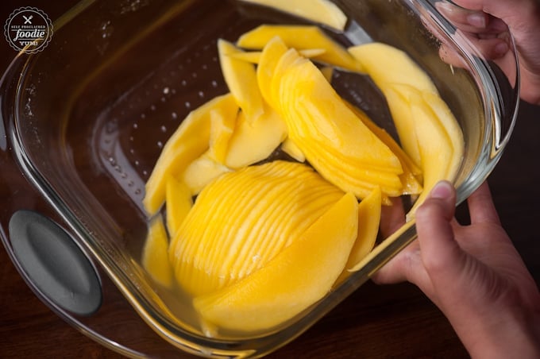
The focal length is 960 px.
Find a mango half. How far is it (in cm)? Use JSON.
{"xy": [247, 222], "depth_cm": 49.5}
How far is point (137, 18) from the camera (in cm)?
56.5
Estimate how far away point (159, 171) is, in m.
0.54
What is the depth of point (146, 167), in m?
0.55
